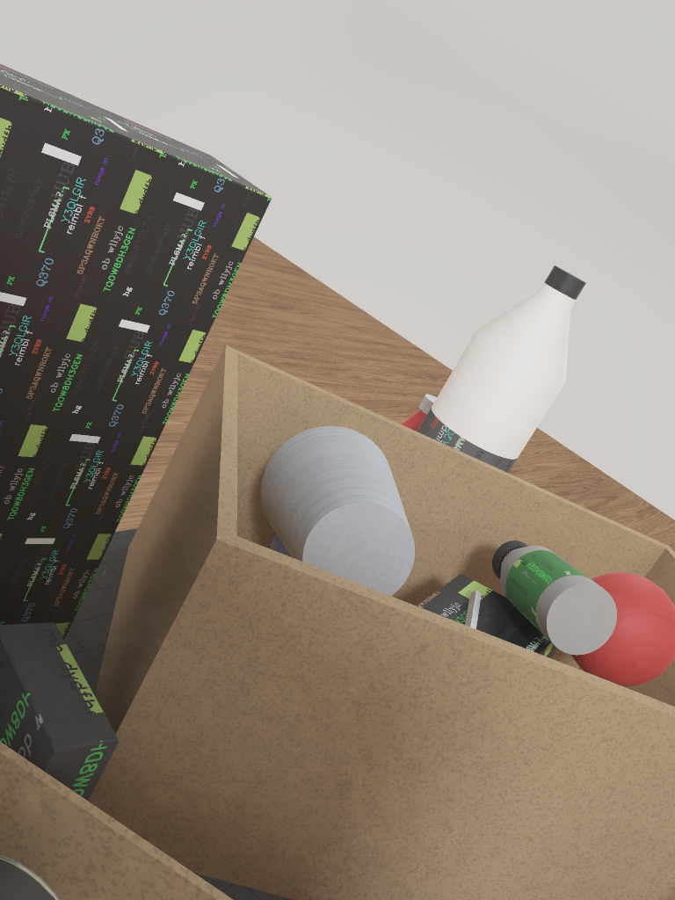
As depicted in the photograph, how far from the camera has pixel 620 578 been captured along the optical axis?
0.536m

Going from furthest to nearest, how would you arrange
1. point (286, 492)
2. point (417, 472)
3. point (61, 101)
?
point (417, 472) > point (286, 492) > point (61, 101)

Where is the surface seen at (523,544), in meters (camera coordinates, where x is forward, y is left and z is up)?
(0.580, -0.125, -0.064)

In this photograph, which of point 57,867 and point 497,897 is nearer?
point 57,867

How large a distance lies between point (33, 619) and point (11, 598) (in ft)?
0.076

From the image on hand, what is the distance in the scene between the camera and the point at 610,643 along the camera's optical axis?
51.6 centimetres

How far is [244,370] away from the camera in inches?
22.62

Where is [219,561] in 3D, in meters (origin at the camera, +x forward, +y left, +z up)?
(0.343, 0.047, -0.044)

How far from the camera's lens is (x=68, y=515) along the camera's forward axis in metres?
0.417

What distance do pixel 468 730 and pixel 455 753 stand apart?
0.046 feet

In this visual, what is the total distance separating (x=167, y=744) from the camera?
1.239 ft

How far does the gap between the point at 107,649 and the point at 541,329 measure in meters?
0.421

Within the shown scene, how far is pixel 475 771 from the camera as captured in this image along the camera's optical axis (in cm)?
40.3

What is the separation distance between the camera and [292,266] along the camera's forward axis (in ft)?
19.324

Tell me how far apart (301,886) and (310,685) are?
0.399ft

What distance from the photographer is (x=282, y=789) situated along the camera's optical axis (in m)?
0.395

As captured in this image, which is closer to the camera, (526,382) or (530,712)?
(530,712)

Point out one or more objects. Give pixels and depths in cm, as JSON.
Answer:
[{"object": "bottle", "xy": [555, 597], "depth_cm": 48.3}]
